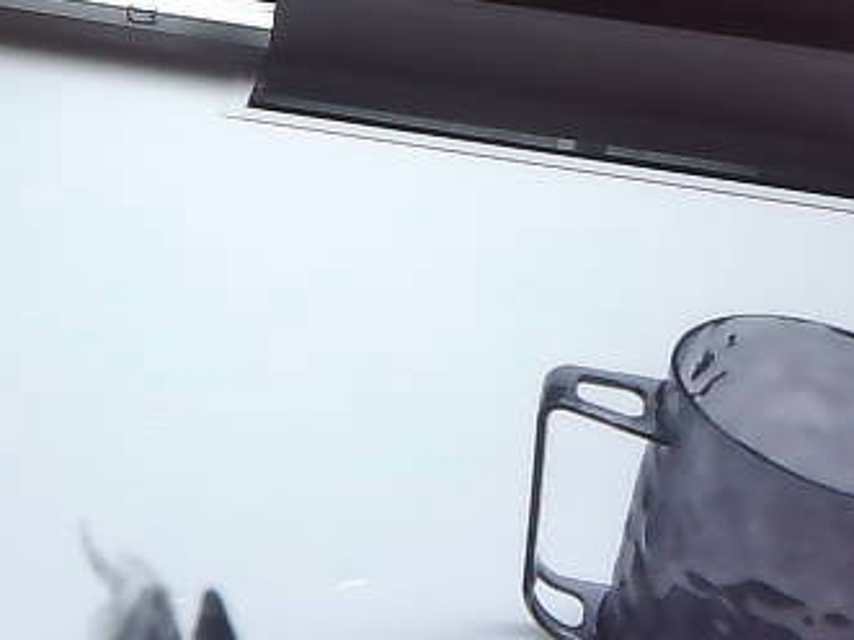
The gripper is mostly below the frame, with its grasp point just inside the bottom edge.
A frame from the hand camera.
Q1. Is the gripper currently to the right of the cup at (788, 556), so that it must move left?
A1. no

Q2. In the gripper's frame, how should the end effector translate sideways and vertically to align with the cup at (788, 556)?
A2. right by 0.116 m, down by 0.119 m

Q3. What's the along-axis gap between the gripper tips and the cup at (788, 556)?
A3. approximately 0.120 m

